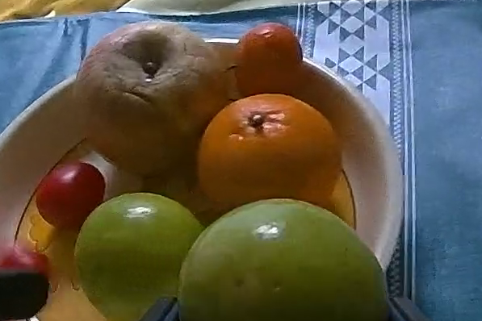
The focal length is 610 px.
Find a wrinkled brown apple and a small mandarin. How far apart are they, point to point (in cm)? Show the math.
Wrinkled brown apple: pixel (151, 98), depth ≈ 25.2 cm
Small mandarin: pixel (269, 57), depth ≈ 27.3 cm
Gap across the image ≈ 5.4 cm
Depth gap = 27.3 − 25.2 = 2.1 cm
Distance = √(gap across the image² + depth gap²) = √(5.4² + 2.1²) = 5.8 cm
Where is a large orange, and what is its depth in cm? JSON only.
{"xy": [269, 148], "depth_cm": 23.8}
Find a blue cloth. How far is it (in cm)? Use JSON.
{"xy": [465, 122], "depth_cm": 29.6}
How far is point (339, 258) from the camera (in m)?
0.121
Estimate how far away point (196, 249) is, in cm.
12.9
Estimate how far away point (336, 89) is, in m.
0.281
